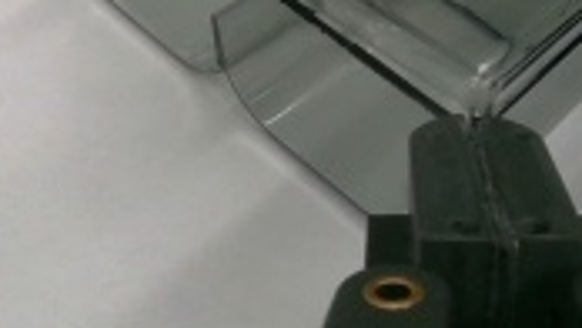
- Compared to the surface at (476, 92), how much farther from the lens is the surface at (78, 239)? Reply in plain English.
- The depth gap between the surface at (476, 92) and the farther surface at (78, 239) is 5.6 centimetres.
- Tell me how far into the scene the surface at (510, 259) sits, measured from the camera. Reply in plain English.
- Looking through the camera, the surface at (510, 259) is about 7.1 centimetres away.
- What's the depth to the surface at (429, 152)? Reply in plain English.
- Measured from the camera, the surface at (429, 152) is 8.7 centimetres away.
